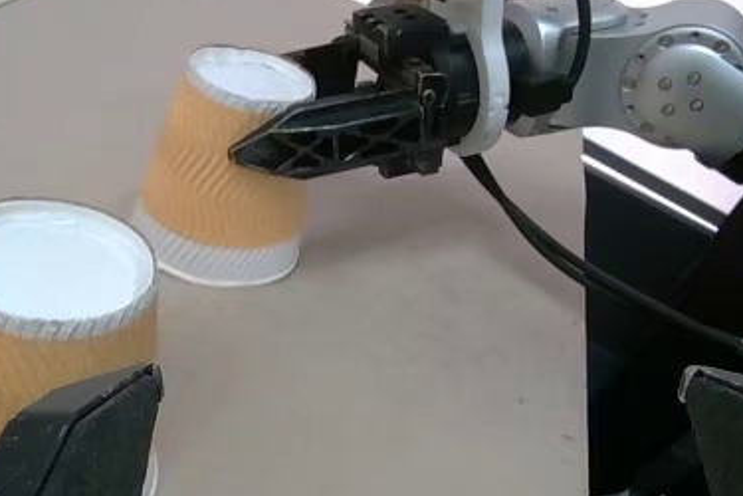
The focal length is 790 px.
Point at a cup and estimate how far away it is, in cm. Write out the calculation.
Location: (220, 221)
Opposite edges: (209, 285), (241, 47)
Apparent size = √((241 - 209)² + (285 - 47)²) = 240 px
Physical size ≈ 10.6 cm
Distance = focal length × physical size / apparent size = 790 × 10.6 / 240 = 34.9 cm
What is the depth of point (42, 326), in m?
0.204
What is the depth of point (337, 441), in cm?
32.7
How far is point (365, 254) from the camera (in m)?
0.427
